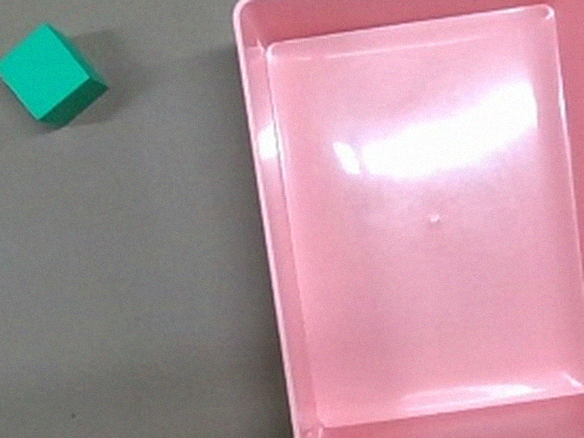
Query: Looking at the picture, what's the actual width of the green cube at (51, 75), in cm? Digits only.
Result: 5.4
